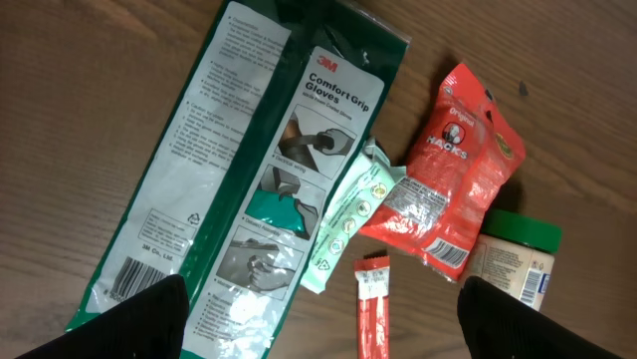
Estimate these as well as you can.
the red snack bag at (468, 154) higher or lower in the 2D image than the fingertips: higher
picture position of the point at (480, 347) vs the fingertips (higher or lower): lower
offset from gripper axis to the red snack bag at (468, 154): 121mm right; 24mm down
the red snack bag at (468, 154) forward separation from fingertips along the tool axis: 174mm
